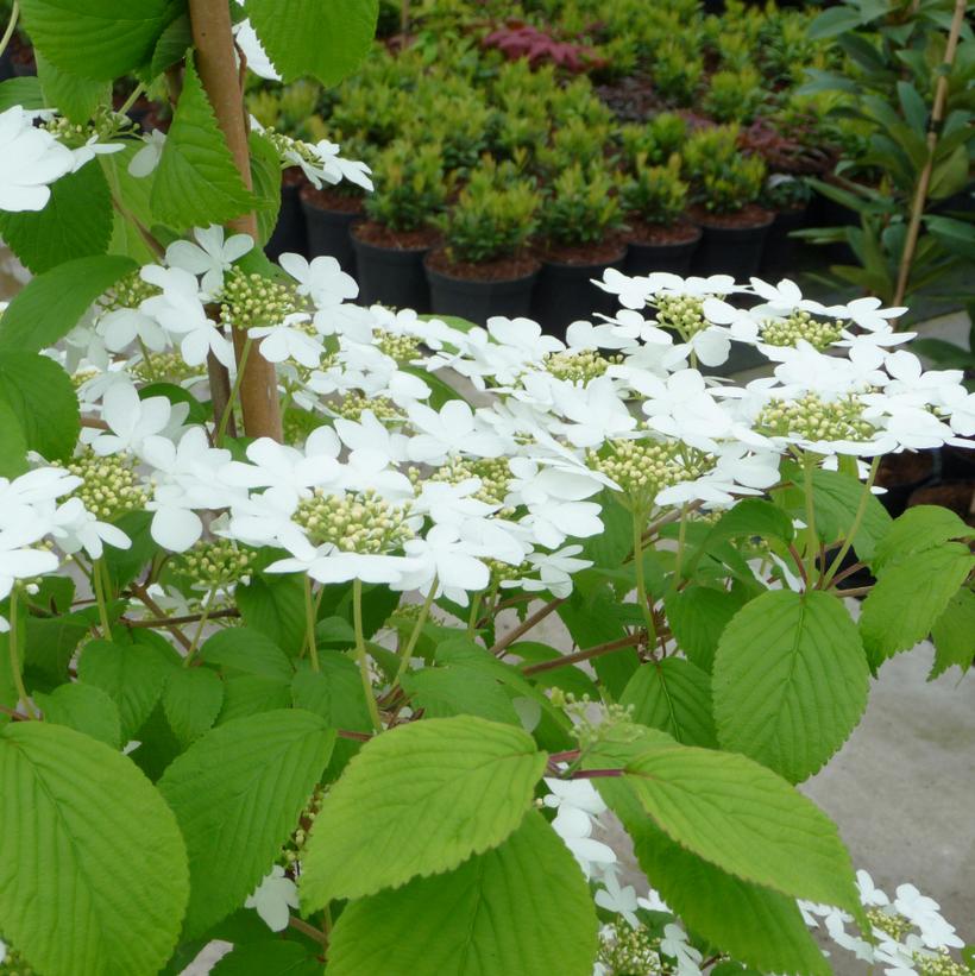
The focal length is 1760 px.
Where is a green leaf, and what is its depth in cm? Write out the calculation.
Location: (738, 818)
Endpoints: (601, 747), (855, 887)
Apparent size = √((855 − 601)² + (887 − 747)²) = 290 px
Actual size ≈ 9.1 cm
Distance = focal length × actual size / apparent size = 1760 × 9.1 / 290 = 55.2 cm
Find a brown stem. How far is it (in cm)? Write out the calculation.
Location: (585, 654)
Endpoints: (522, 673), (646, 636)
Apparent size = √((646 − 522)² + (673 − 636)²) = 129 px
Actual size ≈ 5.2 cm
Distance = focal length × actual size / apparent size = 1760 × 5.2 / 129 = 70.9 cm
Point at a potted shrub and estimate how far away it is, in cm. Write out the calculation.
Location: (577, 246)
Endpoints: (560, 332), (592, 164)
Apparent size = √((592 − 560)² + (332 − 164)²) = 171 px
Actual size ≈ 21.7 cm
Distance = focal length × actual size / apparent size = 1760 × 21.7 / 171 = 223.3 cm
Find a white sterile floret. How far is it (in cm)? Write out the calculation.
Location: (208, 256)
Endpoints: (169, 265), (253, 245)
Apparent size = √((253 − 169)² + (265 − 245)²) = 86 px
Actual size ≈ 3.4 cm
Distance = focal length × actual size / apparent size = 1760 × 3.4 / 86 = 69.6 cm
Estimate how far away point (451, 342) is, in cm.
73.4
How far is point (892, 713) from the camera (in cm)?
157.2
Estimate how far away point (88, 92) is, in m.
0.679
